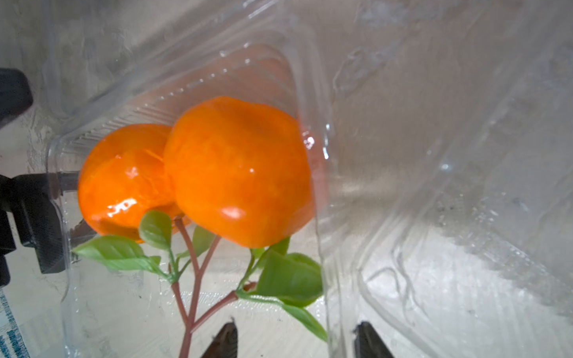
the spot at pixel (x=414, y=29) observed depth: 11.3 cm
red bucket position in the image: red bucket not found
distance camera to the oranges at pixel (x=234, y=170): 9.7 cm
